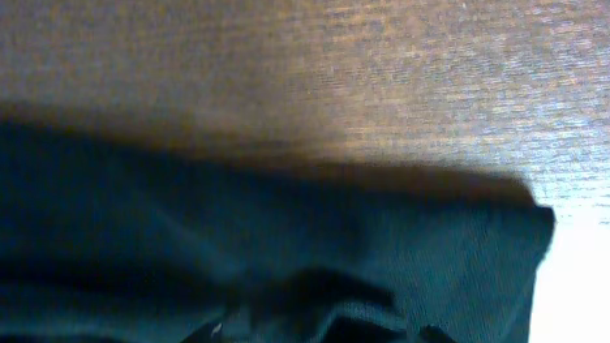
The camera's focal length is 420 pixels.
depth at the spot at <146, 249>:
14.1 centimetres
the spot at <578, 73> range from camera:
11.8 centimetres
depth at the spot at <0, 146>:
14.8 centimetres
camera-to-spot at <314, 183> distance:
13.7 centimetres
